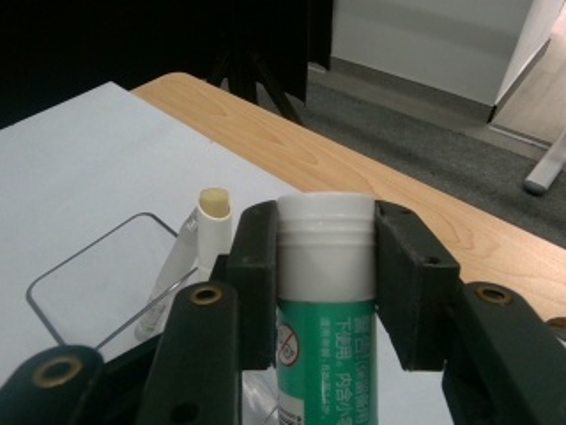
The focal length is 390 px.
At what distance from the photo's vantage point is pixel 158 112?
43.5cm

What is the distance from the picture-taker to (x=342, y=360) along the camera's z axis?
7.4cm

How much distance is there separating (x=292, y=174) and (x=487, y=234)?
0.184 metres

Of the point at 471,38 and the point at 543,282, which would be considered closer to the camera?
the point at 543,282

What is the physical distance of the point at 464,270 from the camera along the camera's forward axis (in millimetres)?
296

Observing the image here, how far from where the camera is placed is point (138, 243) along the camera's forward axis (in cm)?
18.7

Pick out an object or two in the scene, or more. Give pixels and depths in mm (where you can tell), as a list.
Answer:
- clear container (107, 273)
- slim white stick (200, 239): 139 mm
- green tube (324, 300): 77 mm

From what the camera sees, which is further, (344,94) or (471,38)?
(344,94)

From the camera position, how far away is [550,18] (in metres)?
1.557

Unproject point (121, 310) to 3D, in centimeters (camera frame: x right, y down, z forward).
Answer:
(-7.6, 4.6, 18.2)

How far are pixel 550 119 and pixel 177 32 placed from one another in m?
1.385

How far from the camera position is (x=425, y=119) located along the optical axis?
4.926 ft

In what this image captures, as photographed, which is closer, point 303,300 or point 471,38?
point 303,300

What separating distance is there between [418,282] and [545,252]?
30.1cm

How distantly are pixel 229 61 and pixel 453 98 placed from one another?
872 millimetres

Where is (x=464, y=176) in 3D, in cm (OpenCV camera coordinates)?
(60.7, -12.1, 127.1)

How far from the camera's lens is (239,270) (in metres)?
0.070

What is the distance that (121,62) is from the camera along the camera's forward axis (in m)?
1.052
